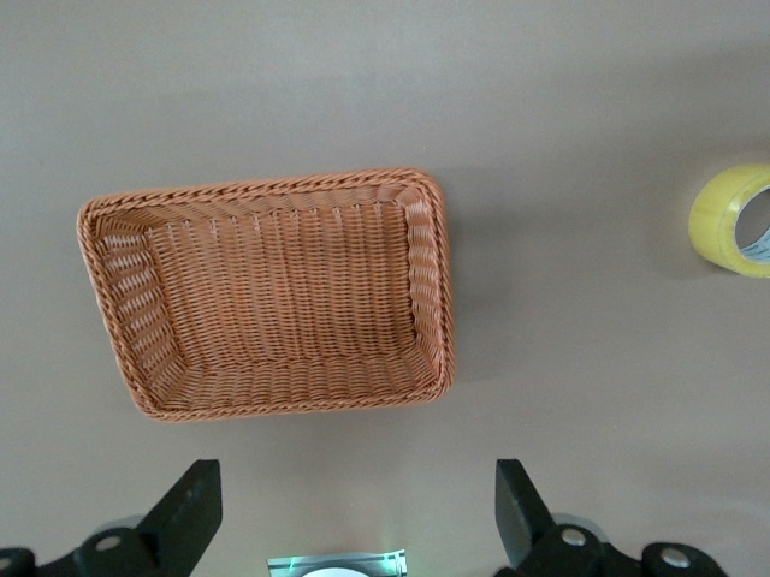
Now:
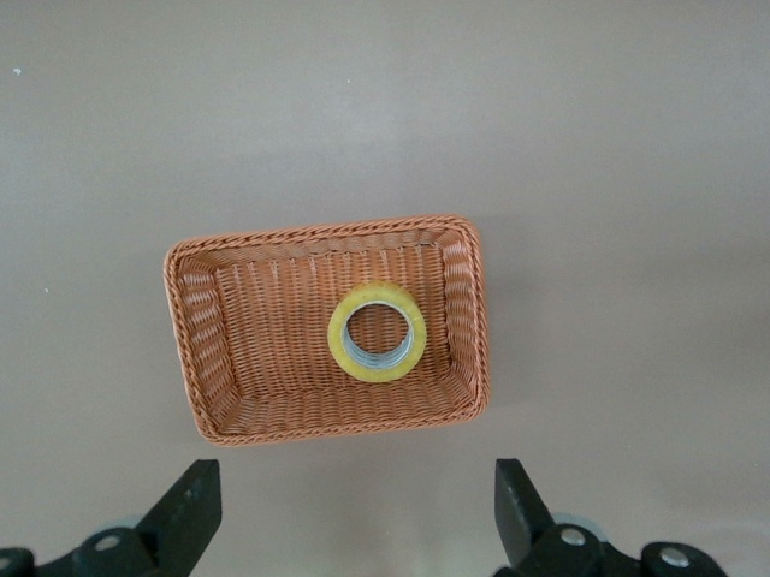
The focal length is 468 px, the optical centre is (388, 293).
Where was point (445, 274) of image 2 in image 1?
[408, 237]
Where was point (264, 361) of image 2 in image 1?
[209, 329]
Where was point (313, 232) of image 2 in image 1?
[246, 189]
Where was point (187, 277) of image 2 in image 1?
[108, 238]
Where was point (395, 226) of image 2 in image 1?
[341, 182]
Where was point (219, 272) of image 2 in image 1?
[151, 231]
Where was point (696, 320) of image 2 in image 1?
[700, 291]
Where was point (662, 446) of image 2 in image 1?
[649, 426]
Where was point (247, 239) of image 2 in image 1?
[170, 197]
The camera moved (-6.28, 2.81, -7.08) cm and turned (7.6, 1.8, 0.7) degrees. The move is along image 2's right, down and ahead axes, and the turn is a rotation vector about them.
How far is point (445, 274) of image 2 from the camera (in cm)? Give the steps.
In image 1: (408, 237)
Lens distortion: small
Without the rotation = (408, 237) rotated by (-7.6, -1.8, -0.7) degrees = (393, 299)
Shift in x = 393 - 445 = -52 px
Pixels from centre = 393 - 388 = 5 px
Depth = (focal length × move right - pixels from centre × move ahead) / shift = (468 × (-6.28) - 5 × (-7.08)) / (-52) = (-2939.04 - (-35.4)) / (-52) = -2903.64 / (-52) = 55.8 cm
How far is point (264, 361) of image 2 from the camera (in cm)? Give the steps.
In image 1: (209, 329)
Lens distortion: small
Without the rotation = (209, 329) rotated by (-7.6, -1.8, -0.7) degrees = (189, 396)
Shift in x = 189 - 264 = -75 px
Pixels from centre = 189 - 388 = -199 px
Depth = (focal length × move right - pixels from centre × move ahead) / shift = (468 × (-6.28) - (-199) × (-7.08)) / (-75) = (-2939.04 - 1408.92) / (-75) = -4347.96 / (-75) = 58.0 cm
